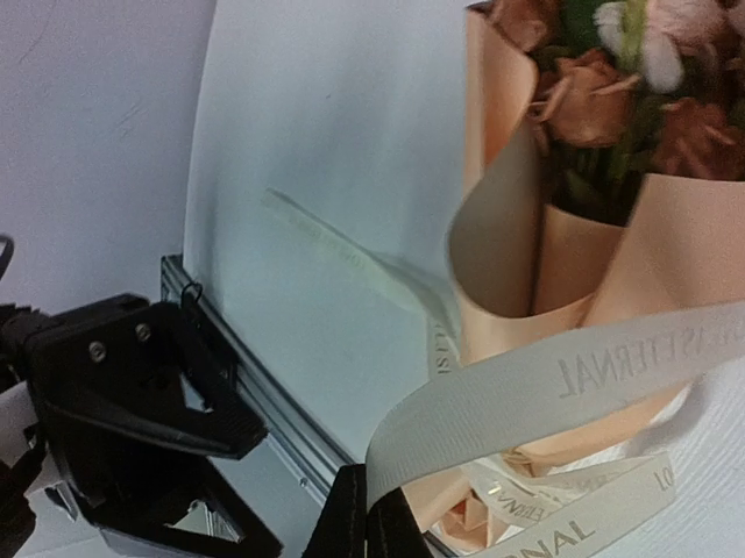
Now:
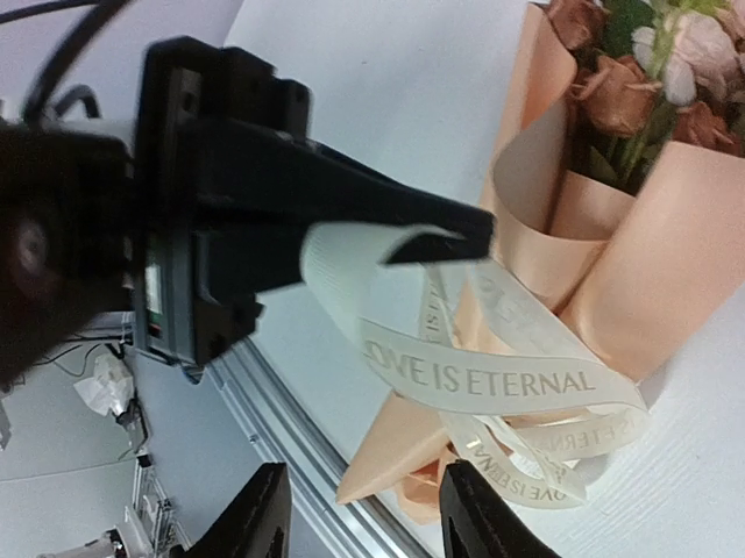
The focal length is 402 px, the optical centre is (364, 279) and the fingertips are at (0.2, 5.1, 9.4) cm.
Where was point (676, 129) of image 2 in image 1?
[664, 135]
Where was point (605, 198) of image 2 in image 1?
[592, 232]
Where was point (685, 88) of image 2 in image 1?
[669, 69]
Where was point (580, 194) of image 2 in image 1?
[563, 231]
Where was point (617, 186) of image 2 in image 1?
[603, 215]
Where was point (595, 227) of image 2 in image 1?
[585, 266]
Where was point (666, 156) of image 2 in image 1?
[647, 193]
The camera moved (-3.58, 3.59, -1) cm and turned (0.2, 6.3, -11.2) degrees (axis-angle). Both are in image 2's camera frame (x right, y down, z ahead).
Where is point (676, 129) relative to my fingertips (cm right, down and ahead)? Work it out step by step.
Match in image 1: (664, 135)
Lens distortion: too large to triangulate
Estimated depth ≈ 13.7 cm
Right of the camera ≈ 14.4 cm
Down from the camera ≈ -6.9 cm
From the fingertips = (right, down, depth) - fingertips = (14.4, -6.9, 13.7) - (0.2, 5.1, 9.4) = (14.2, -12.0, 4.3) cm
Between the fingers? no
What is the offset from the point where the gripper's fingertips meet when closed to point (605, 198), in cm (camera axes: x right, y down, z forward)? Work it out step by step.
Match in image 1: (592, 232)
Lens distortion: too large to triangulate
Estimated depth ≈ 15.8 cm
Right of the camera ≈ 11.0 cm
Down from the camera ≈ -3.7 cm
From the fingertips = (right, down, depth) - fingertips = (11.0, -3.7, 15.8) - (0.2, 5.1, 9.4) = (10.8, -8.8, 6.4) cm
Between the fingers? no
